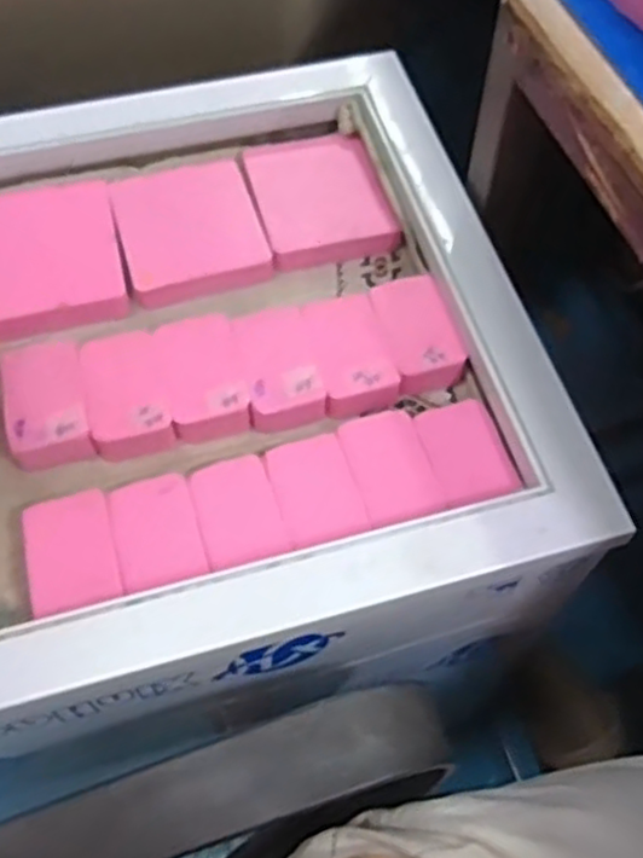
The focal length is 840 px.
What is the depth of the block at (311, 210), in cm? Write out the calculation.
Edge pixels: (304, 140), (344, 260)
Real span ≈ 9.0 cm
Span in the image = √((344 − 304)² + (260 − 140)²) = 126 px
Depth = focal length × real span / span in the image = 840 × 9.0 / 126 = 60.0 cm
